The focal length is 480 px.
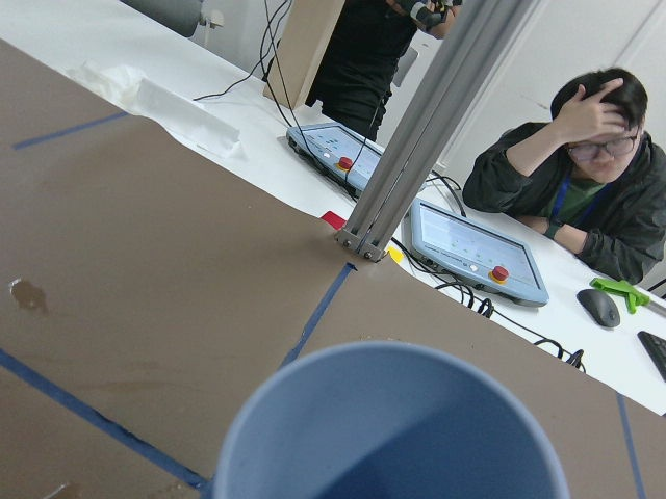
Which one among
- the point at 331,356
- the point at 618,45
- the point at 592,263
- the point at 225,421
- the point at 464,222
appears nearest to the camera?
the point at 331,356

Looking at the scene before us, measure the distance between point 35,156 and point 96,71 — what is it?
1.334ft

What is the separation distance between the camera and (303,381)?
0.562 feet

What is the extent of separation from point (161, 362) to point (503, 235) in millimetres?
869

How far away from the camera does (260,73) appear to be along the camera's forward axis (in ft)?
4.552

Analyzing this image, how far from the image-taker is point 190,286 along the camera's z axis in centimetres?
49.3

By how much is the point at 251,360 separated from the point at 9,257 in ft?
0.775

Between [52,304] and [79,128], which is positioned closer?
[52,304]

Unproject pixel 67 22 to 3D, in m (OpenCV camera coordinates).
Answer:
(-0.627, -0.530, 1.125)

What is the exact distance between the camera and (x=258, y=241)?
597 mm

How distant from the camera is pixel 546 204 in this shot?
128.7 cm

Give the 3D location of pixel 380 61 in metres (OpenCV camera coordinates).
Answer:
(0.147, -0.593, 1.533)

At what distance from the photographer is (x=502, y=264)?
3.211 ft

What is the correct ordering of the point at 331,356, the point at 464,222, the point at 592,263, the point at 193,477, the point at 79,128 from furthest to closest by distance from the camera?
the point at 592,263
the point at 464,222
the point at 79,128
the point at 193,477
the point at 331,356

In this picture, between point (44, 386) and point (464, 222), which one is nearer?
point (44, 386)

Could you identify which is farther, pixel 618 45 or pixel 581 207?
pixel 618 45

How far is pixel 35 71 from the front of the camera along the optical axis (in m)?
0.701

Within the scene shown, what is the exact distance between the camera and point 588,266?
4.032 ft

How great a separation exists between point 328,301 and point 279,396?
0.394 metres

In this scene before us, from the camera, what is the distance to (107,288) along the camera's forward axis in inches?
17.70

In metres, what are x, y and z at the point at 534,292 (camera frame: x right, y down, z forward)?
(0.390, 0.087, 0.938)

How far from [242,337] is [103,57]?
0.887 meters

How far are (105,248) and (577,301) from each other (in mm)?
950
